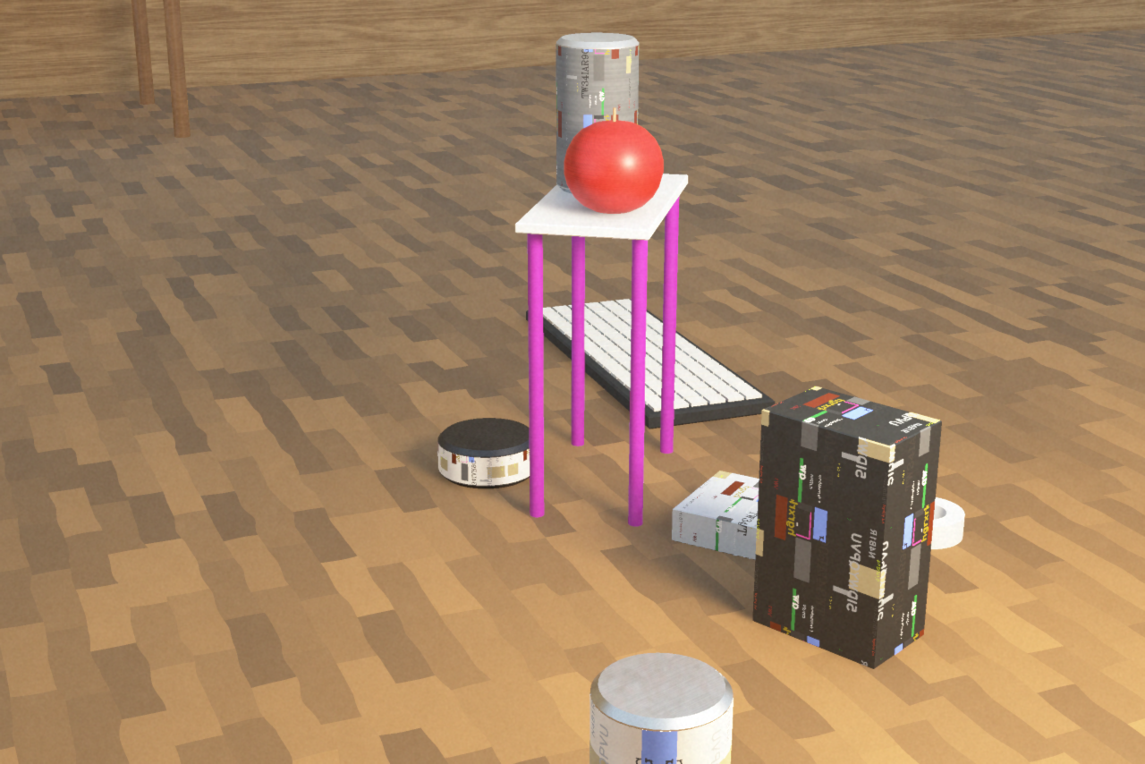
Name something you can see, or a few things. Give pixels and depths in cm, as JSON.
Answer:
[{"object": "keyboard", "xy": [694, 374], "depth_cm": 155.7}, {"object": "can", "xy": [485, 453], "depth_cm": 131.6}]

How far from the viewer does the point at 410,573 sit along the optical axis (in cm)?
117.9

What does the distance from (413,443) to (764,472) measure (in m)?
0.451

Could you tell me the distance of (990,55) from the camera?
3799 mm

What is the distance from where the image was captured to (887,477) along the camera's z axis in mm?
1000

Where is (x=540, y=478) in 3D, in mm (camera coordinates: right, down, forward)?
(-26, 77, 1265)

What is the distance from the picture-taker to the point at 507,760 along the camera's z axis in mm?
944

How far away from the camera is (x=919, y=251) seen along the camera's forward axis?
2065 millimetres

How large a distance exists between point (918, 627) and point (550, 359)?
0.655 metres

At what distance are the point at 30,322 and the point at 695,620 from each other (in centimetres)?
98.6

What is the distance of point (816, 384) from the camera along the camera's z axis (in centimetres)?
157.8

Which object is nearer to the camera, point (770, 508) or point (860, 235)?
point (770, 508)

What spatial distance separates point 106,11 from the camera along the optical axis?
3.219 metres

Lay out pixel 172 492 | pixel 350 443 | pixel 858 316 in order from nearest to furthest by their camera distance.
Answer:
pixel 172 492 < pixel 350 443 < pixel 858 316

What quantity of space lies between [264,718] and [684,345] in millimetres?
763

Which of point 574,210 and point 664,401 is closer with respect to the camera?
point 574,210

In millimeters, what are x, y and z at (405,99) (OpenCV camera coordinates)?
(-338, -572, 3190)

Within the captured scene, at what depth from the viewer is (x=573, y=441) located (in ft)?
4.660
